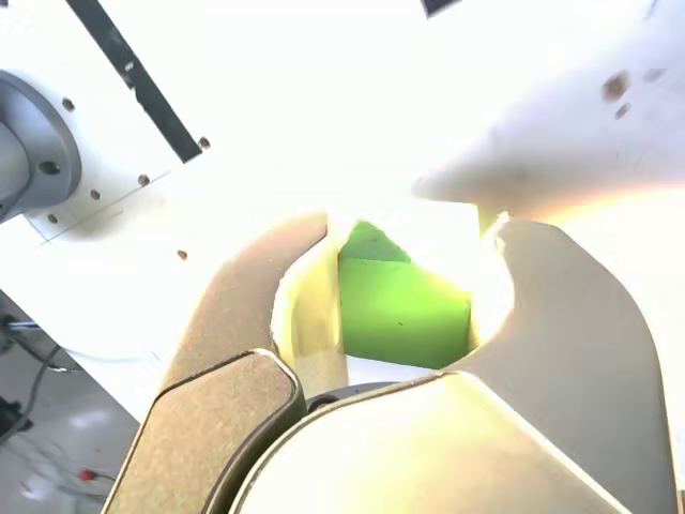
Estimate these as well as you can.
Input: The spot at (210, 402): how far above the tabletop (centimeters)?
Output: 22
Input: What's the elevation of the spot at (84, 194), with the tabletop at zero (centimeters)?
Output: 0
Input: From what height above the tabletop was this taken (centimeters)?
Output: 26
